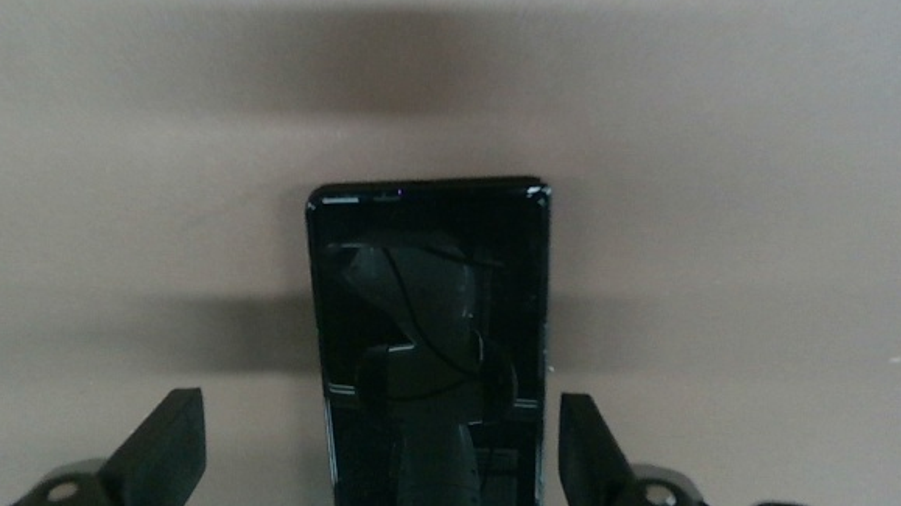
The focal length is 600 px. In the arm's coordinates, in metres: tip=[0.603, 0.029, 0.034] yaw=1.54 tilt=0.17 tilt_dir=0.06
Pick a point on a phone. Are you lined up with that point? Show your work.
Phone: at (428, 267)
Going straight down, the gripper lands at: (390, 362)
Gap right in the image: about 0.013 m
Gap up in the image: about 0.031 m
Image right, in the arm's axes = (cos(yaw), sin(yaw)) = (cos(1.54), sin(1.54)) = (0.031, 1.000)
Image up, in the arm's axes = (-sin(yaw), cos(yaw)) = (-1.000, 0.031)
Move = gap right * image right + gap up * image up = 0.013 * (0.031, 1.000) + 0.031 * (-1.000, 0.031) = (-0.031, 0.014) m
New position = tip + move = (0.603, 0.029) + (-0.031, 0.014) = (0.572, 0.043) m
Distance to move = sqrt((-0.031)^2 + 0.014^2) = 0.034 m
Lined up (within 0.02 m)? 0.034 >= 0.02, so no
